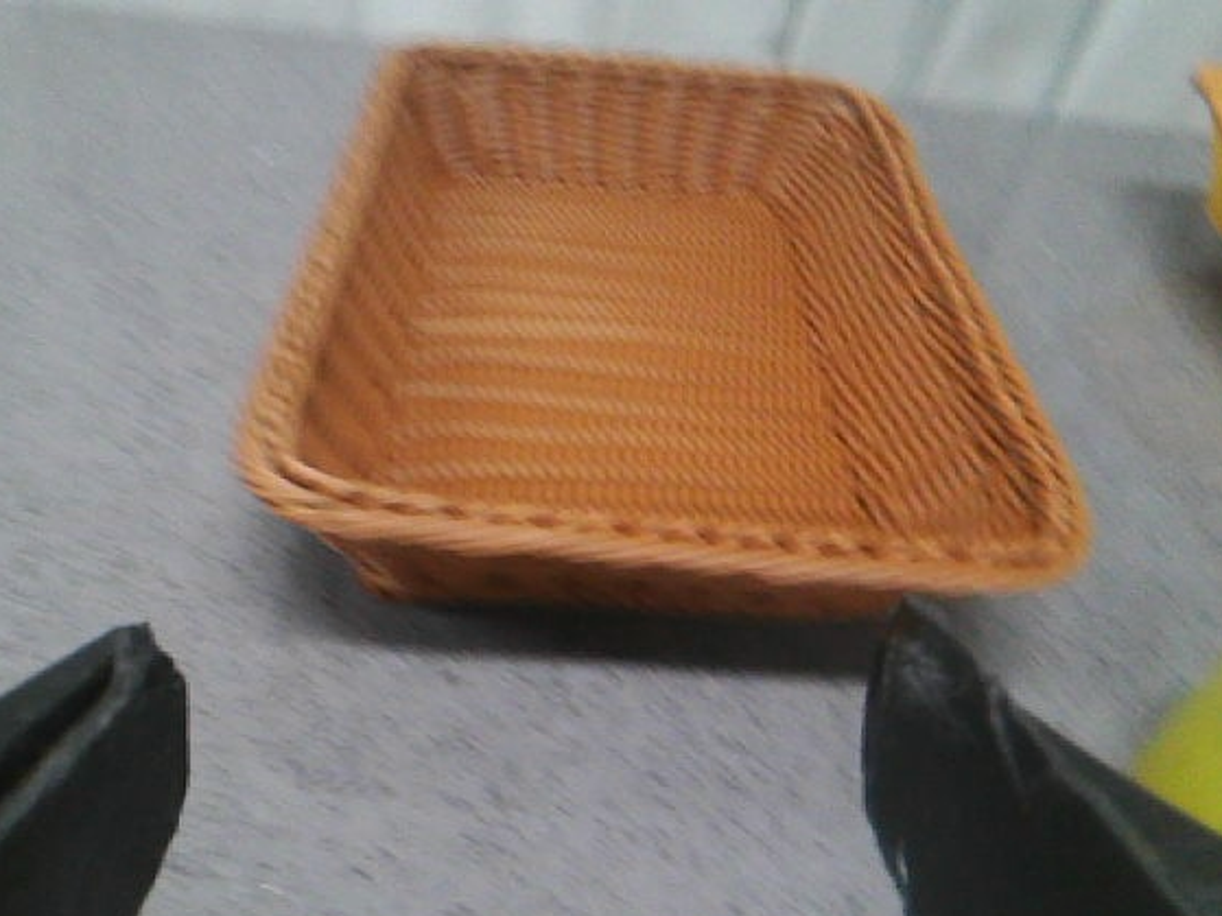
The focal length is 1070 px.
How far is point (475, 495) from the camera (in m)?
0.364
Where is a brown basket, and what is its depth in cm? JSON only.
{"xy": [637, 333], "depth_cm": 44.6}
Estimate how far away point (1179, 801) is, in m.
0.284
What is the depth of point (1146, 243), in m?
0.584
